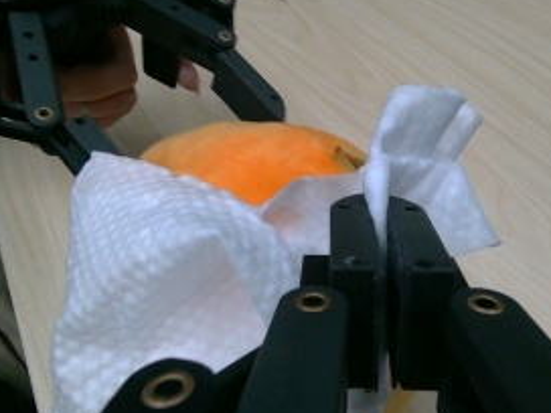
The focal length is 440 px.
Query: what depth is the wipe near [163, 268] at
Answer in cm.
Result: 9.7 centimeters
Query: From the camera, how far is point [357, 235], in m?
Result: 0.084 meters
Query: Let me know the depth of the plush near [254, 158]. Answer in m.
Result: 0.144 meters
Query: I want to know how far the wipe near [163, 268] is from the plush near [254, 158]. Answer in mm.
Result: 58 millimeters
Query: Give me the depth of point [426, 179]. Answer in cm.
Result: 13.2 centimeters
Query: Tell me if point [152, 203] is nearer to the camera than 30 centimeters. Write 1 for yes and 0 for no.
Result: 1
